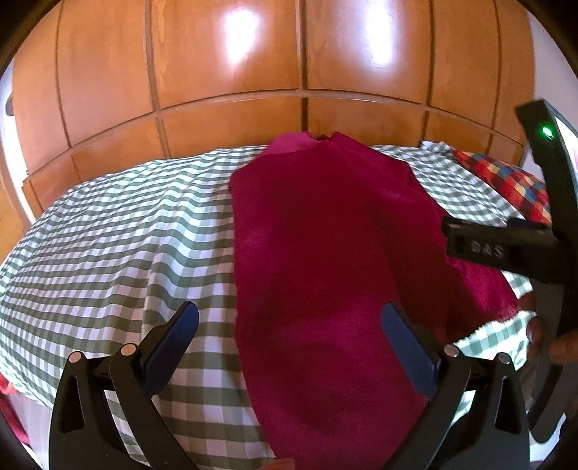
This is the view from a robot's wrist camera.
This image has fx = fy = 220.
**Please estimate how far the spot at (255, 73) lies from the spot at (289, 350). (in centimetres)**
57.8 centimetres

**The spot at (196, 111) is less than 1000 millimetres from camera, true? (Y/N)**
Y

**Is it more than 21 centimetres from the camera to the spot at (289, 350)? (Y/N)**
N

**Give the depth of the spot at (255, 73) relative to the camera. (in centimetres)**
43.1 centimetres

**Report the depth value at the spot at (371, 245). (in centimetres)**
18.4 centimetres

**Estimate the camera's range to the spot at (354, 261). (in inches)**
6.9 inches

